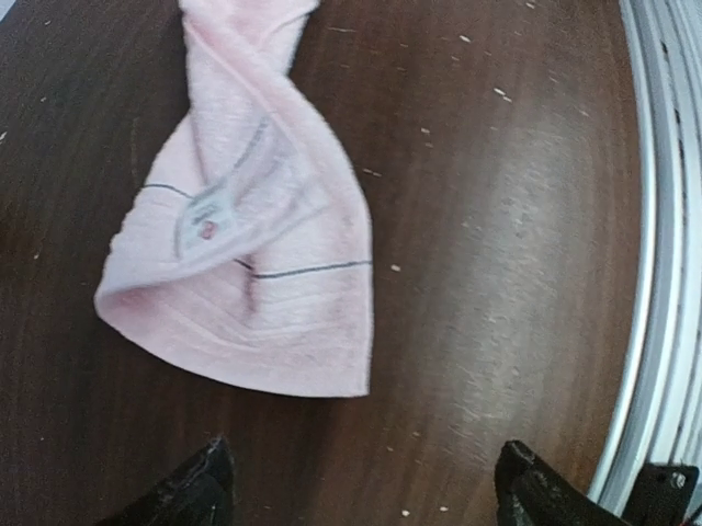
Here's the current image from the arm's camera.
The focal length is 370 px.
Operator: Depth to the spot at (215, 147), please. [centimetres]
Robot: Approximately 17.8 centimetres
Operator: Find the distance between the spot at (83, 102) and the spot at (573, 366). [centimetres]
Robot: Approximately 39.2 centimetres
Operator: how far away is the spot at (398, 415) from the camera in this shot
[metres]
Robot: Approximately 0.188 metres
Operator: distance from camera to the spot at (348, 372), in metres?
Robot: Approximately 0.177 metres
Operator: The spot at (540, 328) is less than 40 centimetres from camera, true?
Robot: Yes
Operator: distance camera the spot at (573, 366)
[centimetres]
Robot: Approximately 19.4 centimetres
